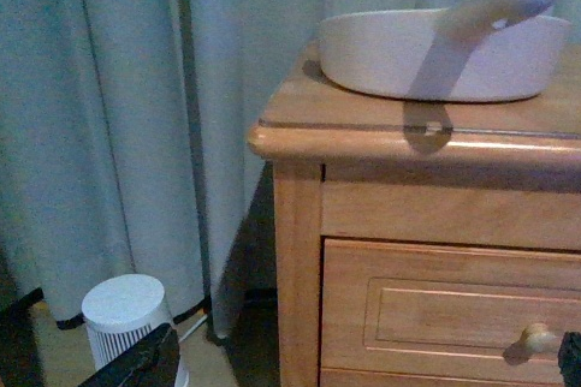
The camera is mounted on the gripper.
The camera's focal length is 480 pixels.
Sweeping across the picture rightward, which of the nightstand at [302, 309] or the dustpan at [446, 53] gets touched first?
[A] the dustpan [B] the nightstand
B
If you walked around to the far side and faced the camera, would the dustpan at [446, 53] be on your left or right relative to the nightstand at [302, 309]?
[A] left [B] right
A
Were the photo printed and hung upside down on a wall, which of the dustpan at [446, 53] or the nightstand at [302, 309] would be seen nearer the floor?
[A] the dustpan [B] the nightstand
A
